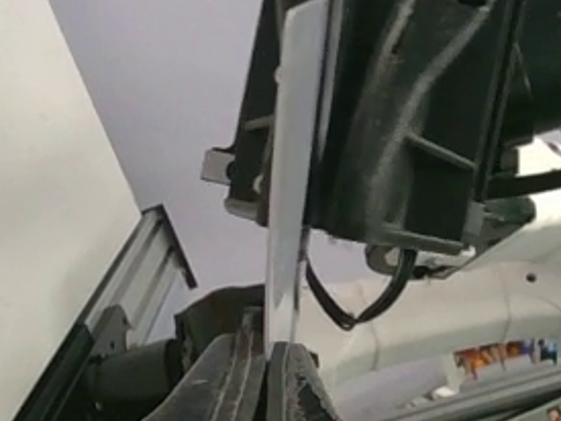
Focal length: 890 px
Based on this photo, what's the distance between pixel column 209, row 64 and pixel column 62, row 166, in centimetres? 19.4 centimetres
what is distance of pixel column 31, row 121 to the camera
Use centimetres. 65.5 centimetres
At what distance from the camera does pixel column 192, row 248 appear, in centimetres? 88.6 centimetres
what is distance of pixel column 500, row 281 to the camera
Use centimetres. 54.4 centimetres
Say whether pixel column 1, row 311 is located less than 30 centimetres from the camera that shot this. nope
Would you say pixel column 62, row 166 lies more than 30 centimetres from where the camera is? yep
